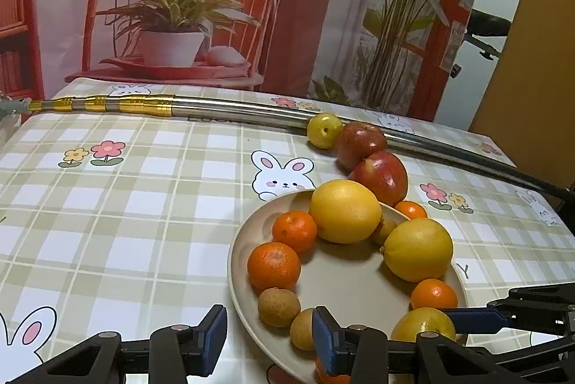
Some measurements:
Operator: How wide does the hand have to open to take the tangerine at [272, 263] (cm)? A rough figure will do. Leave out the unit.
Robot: 4
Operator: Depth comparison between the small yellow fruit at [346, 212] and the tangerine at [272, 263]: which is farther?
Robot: small yellow fruit
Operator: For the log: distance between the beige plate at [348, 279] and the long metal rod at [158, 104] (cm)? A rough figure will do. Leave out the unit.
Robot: 34
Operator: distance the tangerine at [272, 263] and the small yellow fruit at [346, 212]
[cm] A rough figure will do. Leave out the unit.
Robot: 8
